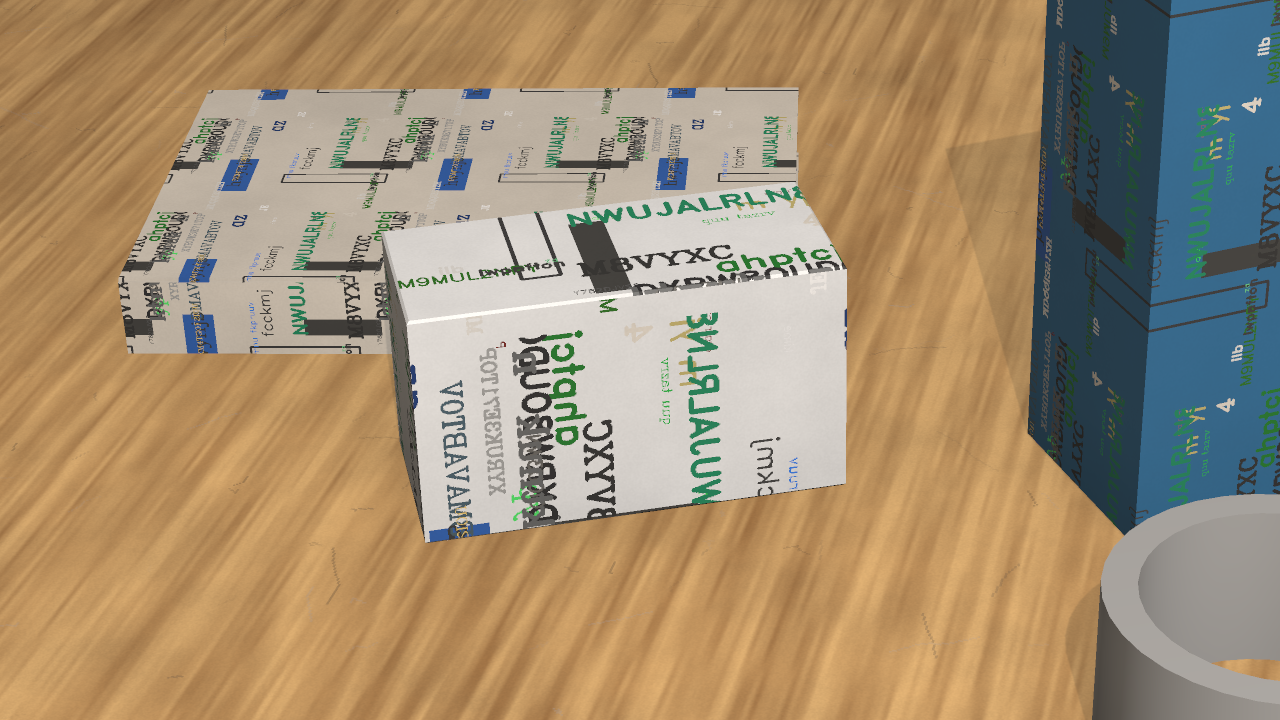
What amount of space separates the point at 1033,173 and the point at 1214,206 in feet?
0.883

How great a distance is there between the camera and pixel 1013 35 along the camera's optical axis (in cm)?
113.5

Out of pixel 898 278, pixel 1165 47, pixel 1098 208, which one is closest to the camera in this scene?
pixel 1165 47

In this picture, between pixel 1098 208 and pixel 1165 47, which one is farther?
pixel 1098 208

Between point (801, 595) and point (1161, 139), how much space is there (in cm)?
16.6

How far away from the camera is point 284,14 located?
118.0cm

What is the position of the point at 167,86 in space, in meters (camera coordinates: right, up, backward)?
(-0.194, 0.112, -1.118)

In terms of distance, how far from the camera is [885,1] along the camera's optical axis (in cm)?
117.1

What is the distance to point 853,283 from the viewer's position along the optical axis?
95.1 cm

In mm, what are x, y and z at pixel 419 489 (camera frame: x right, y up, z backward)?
(-66, -39, -811)

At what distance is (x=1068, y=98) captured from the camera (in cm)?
78.6

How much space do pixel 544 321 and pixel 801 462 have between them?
0.319 ft

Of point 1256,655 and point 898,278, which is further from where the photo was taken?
point 898,278

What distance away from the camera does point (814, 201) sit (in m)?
1.007

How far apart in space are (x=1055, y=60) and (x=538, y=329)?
0.169 meters

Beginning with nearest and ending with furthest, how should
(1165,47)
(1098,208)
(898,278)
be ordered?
(1165,47) → (1098,208) → (898,278)

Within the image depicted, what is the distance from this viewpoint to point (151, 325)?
918 millimetres

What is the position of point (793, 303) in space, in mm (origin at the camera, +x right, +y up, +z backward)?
(45, 17, -802)

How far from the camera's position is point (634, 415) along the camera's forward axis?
2.656 ft

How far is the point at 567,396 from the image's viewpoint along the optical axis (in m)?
0.802

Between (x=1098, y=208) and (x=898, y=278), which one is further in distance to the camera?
(x=898, y=278)

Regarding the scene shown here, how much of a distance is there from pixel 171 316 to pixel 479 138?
0.473ft

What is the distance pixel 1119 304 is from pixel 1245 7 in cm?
9.8
